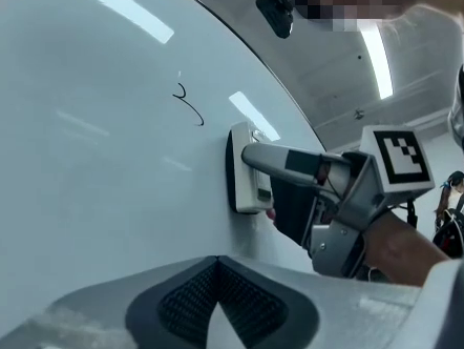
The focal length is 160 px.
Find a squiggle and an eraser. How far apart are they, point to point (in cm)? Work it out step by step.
Squiggle: at (187, 105), depth ≈ 18.1 cm
Eraser: at (246, 169), depth ≈ 17.4 cm
Gap in the image plane ≈ 10.3 cm
Depth gap = 18.1 − 17.4 = 0.7 cm
Straight-line distance = √(gap in the image plane² + depth gap²) = √(10.3² + 0.7²) = 10.3 cm
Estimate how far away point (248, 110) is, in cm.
27.5
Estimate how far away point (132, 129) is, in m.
0.131
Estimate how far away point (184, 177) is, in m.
0.156
